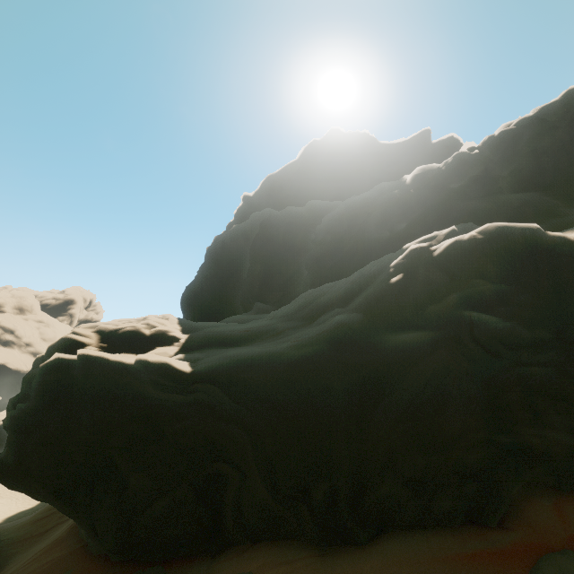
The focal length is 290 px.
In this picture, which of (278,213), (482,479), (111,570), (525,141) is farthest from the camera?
(278,213)

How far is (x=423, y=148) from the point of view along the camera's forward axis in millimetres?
49625

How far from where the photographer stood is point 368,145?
162 feet

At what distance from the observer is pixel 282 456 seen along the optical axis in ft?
29.1

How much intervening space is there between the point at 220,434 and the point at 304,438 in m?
3.53

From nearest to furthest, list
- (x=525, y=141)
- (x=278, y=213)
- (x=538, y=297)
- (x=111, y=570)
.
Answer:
(x=538, y=297), (x=111, y=570), (x=525, y=141), (x=278, y=213)

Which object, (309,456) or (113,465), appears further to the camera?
(113,465)

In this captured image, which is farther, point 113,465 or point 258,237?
point 258,237

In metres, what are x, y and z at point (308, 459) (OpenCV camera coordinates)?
(0.61, 5.00, 8.30)

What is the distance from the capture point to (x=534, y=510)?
7.96 metres

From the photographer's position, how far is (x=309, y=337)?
389 inches

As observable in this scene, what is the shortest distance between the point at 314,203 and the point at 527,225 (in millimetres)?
24615

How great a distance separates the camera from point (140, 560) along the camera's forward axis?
10.2 metres

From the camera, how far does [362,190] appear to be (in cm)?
4841

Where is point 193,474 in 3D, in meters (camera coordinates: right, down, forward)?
(-3.44, 6.89, 10.52)

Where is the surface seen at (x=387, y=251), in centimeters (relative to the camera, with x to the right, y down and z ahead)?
(739, -259, 2102)

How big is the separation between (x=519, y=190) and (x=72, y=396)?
27352mm

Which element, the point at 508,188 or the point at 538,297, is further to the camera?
the point at 508,188

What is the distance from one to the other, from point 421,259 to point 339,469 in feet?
27.6

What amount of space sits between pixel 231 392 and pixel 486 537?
25.6ft

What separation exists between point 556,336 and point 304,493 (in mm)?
8408

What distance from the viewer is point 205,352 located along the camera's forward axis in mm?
12180

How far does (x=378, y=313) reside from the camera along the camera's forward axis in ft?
34.8
